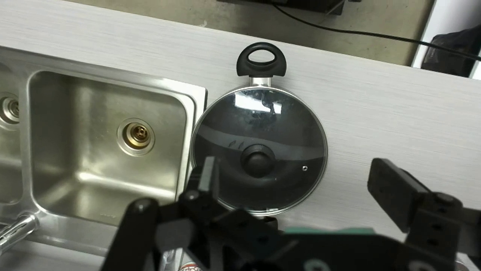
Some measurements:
1. From this photo, how wide is the pot handle at (254, 69)? Use centimetres. Tell me briefly.
I'd put it at 7.7 centimetres.
2. Edge to edge, how wide is the black knob at (257, 158)? Use centimetres. Tell me briefly.
Close to 5.7 centimetres.
